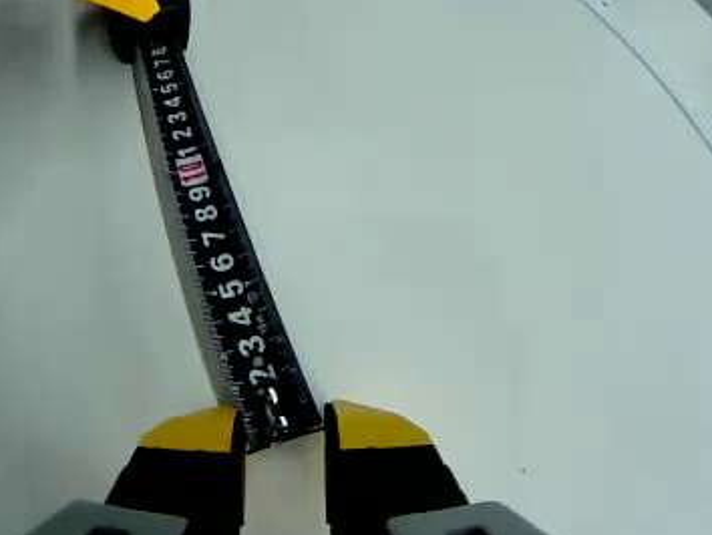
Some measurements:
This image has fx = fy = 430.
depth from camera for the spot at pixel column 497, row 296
It's 6.4 in away.
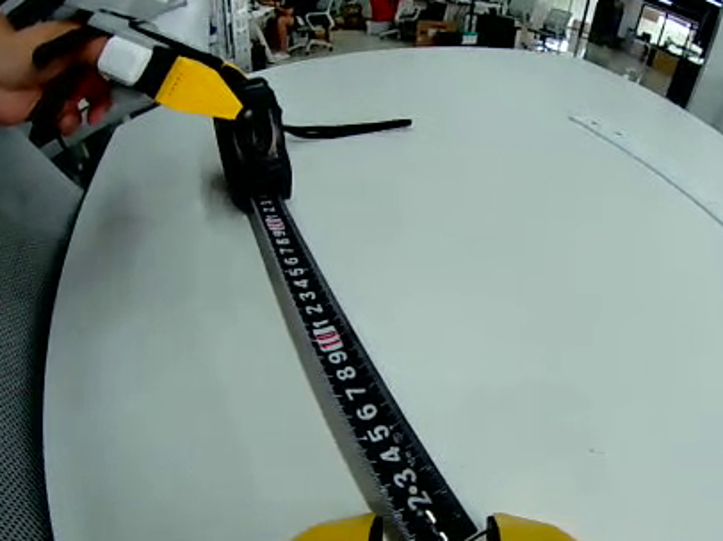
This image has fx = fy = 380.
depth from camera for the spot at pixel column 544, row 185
It's 10.7 in away.
